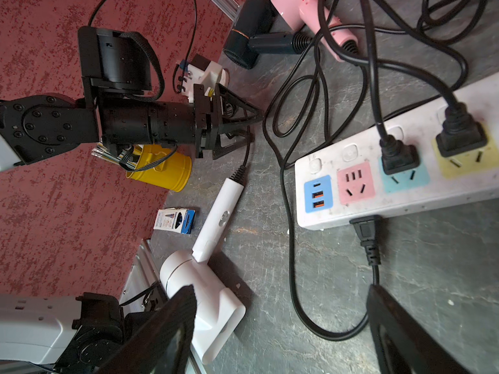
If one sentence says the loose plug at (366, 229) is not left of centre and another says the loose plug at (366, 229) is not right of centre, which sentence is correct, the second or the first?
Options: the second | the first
the first
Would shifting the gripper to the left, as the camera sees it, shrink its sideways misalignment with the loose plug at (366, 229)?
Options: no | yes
no
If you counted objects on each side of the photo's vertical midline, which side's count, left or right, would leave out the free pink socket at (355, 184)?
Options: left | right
left
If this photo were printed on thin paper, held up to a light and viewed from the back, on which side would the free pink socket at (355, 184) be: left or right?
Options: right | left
left
